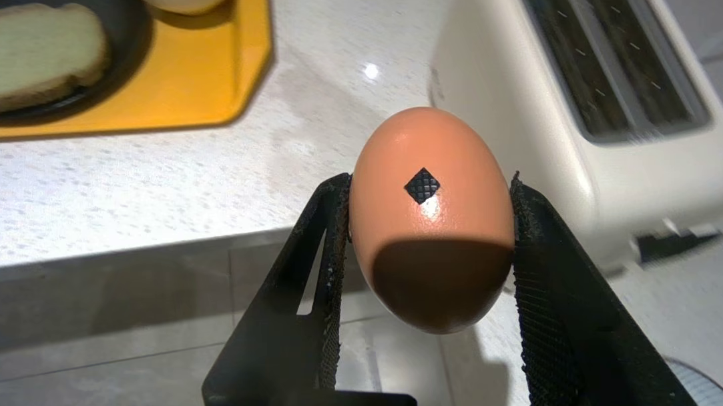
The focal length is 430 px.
* **point <655, 283>–point <699, 365> distance (mm):** 75
* **point <655, 283> observed depth (mm):** 375
* **depth of point <443, 92> (mm):** 374
* **depth of point <699, 365> (mm):** 349
* **farther from camera (point <434, 19> vs point <700, 331>):** point <434, 19>
* **depth to point <167, 81> (mm):** 412
* **point <163, 334> z distance from camera (mm):** 1136
